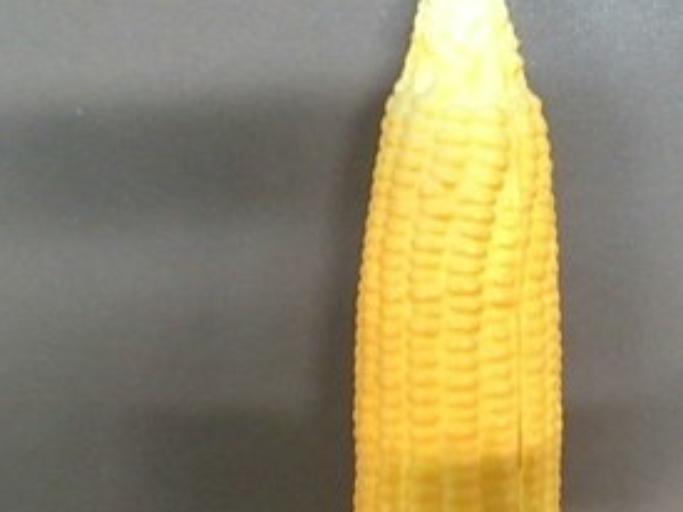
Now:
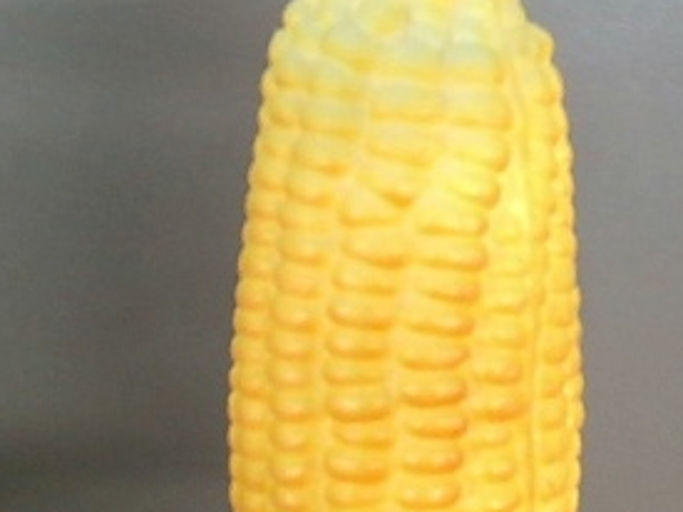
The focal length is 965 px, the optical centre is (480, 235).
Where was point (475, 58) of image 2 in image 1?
moved
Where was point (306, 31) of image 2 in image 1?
moved
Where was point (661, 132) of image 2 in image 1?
out of view
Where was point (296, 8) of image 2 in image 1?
moved
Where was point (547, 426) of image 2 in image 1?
moved
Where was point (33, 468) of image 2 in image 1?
out of view
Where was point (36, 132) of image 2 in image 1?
out of view
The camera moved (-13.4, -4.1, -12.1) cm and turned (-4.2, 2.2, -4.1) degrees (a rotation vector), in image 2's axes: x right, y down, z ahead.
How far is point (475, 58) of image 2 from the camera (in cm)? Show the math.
In image 1: it moved, so can't triangulate
Estimated depth ≈ 10.6 cm
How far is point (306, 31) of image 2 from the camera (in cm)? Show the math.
In image 1: it moved, so can't triangulate
Estimated depth ≈ 10.9 cm
